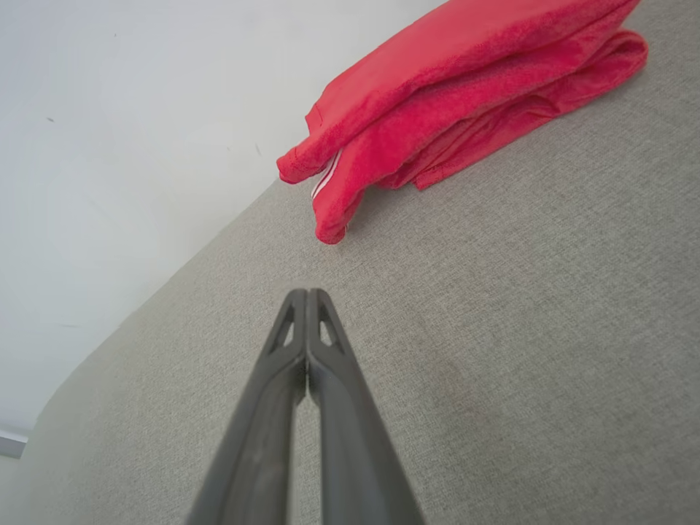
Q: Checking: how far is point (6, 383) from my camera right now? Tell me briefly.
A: Around 74.3 centimetres.
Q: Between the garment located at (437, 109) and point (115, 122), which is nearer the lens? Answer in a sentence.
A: The garment located at (437, 109) is closer to the camera.
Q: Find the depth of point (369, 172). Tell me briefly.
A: Depth: 22.3 centimetres.
